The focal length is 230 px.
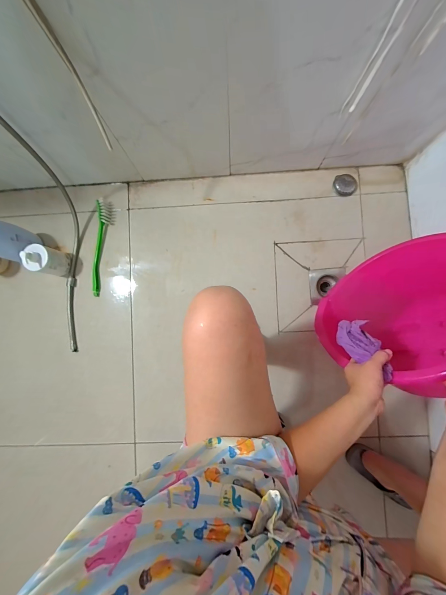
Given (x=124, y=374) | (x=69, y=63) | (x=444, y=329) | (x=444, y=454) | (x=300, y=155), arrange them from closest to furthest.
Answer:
(x=444, y=454) < (x=69, y=63) < (x=444, y=329) < (x=300, y=155) < (x=124, y=374)

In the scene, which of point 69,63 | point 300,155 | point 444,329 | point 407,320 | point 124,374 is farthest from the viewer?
point 124,374

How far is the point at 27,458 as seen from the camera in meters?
0.849

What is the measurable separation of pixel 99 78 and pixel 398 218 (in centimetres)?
93.7

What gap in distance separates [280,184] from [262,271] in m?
0.310

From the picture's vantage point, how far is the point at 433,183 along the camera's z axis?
0.692m

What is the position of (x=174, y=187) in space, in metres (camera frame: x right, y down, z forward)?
(-0.173, -0.387, 0.816)

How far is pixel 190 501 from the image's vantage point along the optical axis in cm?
21.3

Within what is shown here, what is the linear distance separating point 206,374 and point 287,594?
194mm

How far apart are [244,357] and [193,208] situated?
639 millimetres

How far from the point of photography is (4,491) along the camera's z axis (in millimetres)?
822

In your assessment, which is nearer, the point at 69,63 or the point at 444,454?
the point at 444,454

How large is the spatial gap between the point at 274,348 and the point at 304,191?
553mm

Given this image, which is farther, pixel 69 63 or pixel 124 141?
pixel 124 141

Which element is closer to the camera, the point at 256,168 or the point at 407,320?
the point at 407,320

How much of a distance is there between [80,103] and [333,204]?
2.630 ft

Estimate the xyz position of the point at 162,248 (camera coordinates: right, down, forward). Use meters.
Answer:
(-0.211, -0.173, 0.810)

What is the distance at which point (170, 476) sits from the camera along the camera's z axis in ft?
0.807

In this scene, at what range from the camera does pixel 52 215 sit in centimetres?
82.6

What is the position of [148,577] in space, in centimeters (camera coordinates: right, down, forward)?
(-4.8, 18.3, 15.1)

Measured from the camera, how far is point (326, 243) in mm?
814

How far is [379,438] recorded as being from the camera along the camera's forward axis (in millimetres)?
781

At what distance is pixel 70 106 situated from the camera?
1.906 ft
